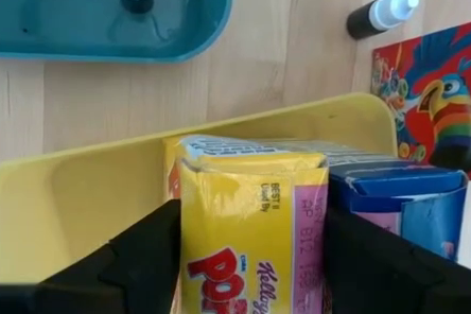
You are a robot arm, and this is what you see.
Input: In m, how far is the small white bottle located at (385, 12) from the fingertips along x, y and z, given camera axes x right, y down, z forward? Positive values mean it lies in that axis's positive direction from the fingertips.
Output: (0.079, -0.097, 0.076)
